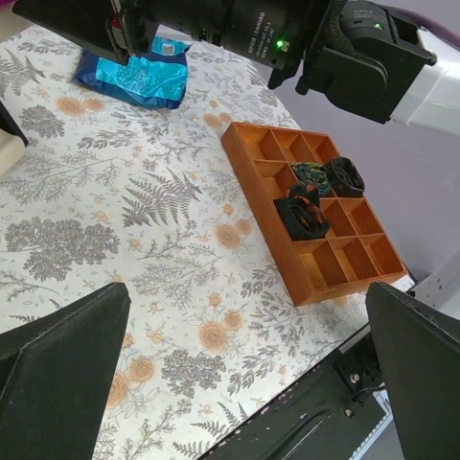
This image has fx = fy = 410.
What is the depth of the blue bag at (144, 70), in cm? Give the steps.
True size: about 17.3 cm
Edge pixels: (82, 59), (187, 79)
Size in the image = sqrt((187 - 82)^2 + (79 - 59)^2) = 107 px
Distance from the camera = focal length * true size / size in the image = 410 * 17.3 / 107 = 66.3 cm
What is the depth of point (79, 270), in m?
0.496
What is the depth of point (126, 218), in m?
0.572
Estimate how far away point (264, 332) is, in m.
0.591
